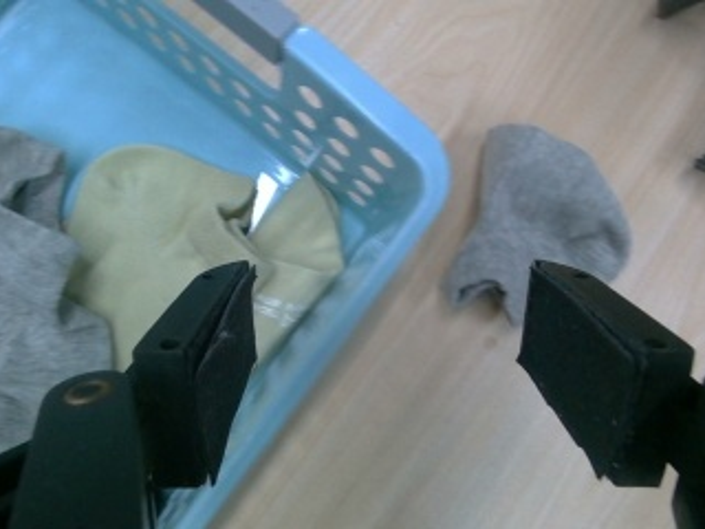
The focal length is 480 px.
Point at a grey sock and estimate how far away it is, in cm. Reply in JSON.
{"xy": [551, 219], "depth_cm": 20.0}
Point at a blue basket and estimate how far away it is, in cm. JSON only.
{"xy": [98, 73], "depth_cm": 21.1}
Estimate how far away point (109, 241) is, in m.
0.199
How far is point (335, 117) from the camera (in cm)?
15.3
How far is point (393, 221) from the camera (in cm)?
16.6
